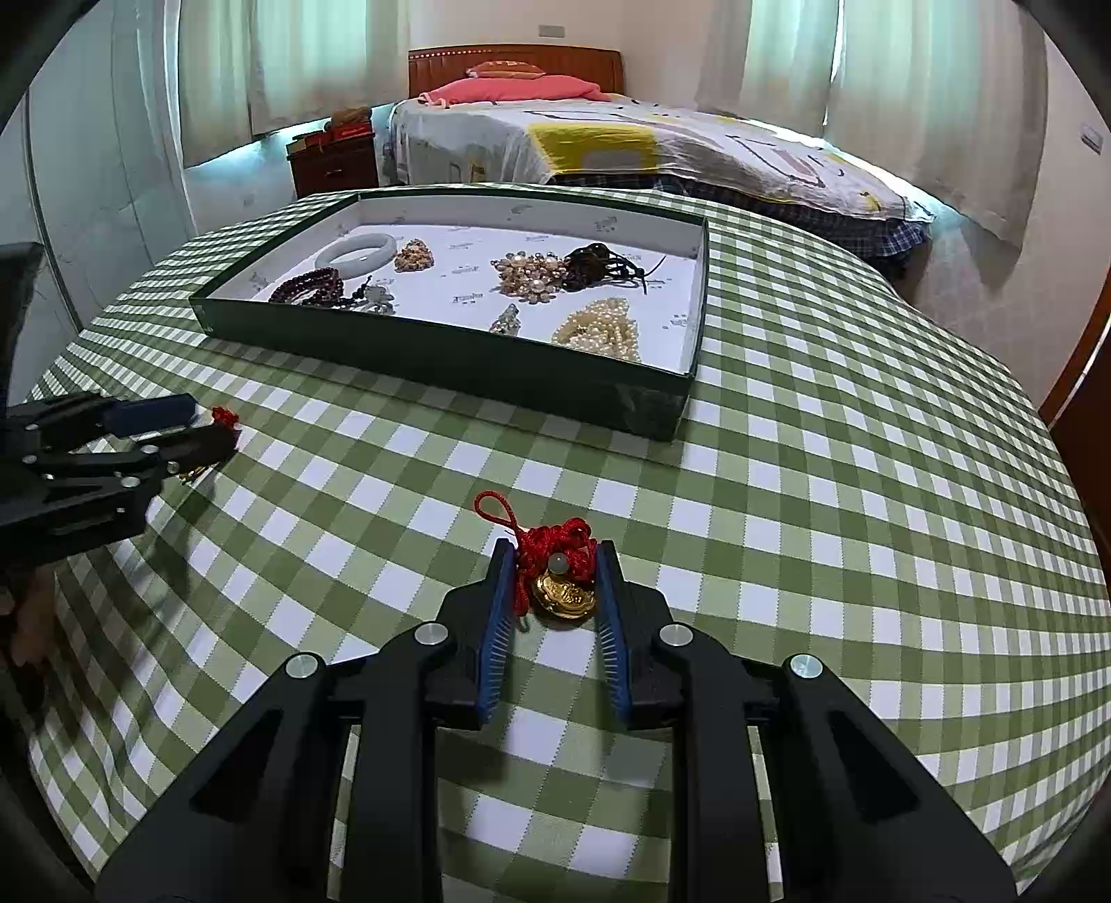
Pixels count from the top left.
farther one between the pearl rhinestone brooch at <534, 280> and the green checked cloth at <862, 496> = pearl rhinestone brooch
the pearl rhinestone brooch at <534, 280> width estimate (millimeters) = 39
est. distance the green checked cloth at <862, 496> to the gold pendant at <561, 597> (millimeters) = 140
